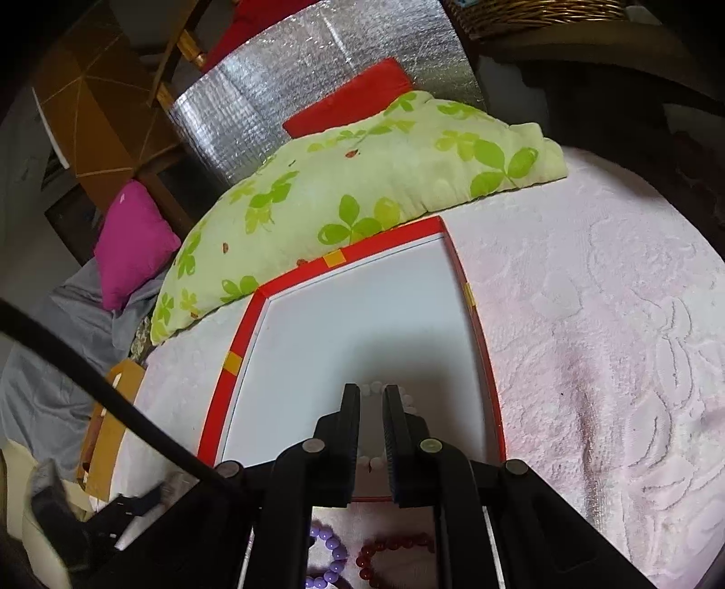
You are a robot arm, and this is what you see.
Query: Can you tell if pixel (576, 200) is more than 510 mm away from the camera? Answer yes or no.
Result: No.
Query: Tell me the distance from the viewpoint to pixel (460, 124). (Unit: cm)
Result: 32.2 cm.
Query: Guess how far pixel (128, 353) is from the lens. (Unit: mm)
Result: 558 mm.
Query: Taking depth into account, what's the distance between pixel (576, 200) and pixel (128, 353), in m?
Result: 1.006 m.
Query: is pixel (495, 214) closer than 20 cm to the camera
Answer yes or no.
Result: No.
